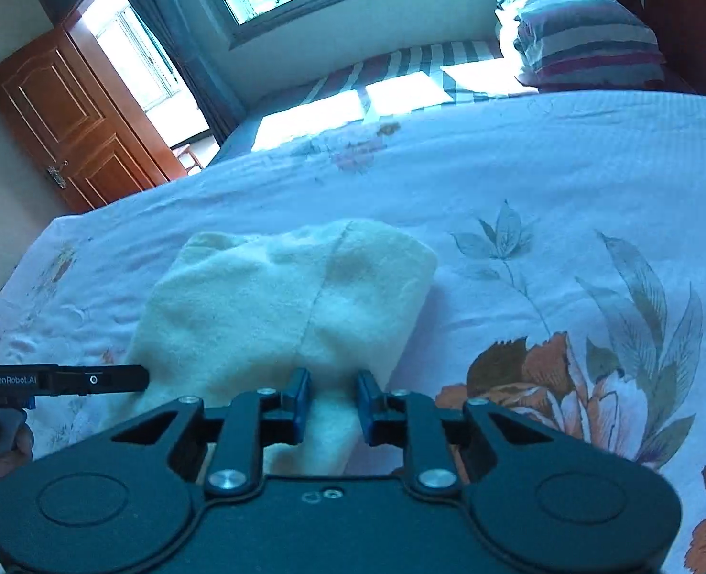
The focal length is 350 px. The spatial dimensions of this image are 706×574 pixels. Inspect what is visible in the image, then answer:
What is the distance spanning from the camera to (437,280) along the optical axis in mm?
213

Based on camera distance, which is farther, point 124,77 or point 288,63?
point 124,77

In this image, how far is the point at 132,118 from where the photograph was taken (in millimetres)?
2151

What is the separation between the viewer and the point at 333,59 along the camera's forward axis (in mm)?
1608

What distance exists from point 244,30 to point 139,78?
2.78 m

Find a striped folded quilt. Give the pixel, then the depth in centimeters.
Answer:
(582, 36), 67.3 centimeters

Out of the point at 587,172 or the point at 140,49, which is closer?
the point at 587,172

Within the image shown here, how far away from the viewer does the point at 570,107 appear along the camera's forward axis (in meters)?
0.27

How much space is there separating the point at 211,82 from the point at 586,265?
2.10 meters

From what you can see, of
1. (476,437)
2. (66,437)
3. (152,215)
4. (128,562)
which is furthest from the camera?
(152,215)

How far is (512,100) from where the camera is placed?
317mm

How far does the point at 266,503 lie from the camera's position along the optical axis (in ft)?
0.17

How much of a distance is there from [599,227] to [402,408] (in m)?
0.19

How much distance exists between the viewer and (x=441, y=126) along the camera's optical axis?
328mm

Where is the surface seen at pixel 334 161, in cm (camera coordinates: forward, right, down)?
(35.9, -1.8, -13.2)

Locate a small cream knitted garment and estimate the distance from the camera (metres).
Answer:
(286, 299), 0.178 metres

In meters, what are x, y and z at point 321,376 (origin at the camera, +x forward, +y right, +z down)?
(0.146, -0.013, 0.038)

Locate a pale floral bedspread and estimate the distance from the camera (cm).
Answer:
(559,170), 23.1 cm

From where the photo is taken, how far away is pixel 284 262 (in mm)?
196

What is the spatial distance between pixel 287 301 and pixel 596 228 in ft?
0.65

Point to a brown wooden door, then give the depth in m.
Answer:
(66, 122), 1.640 m
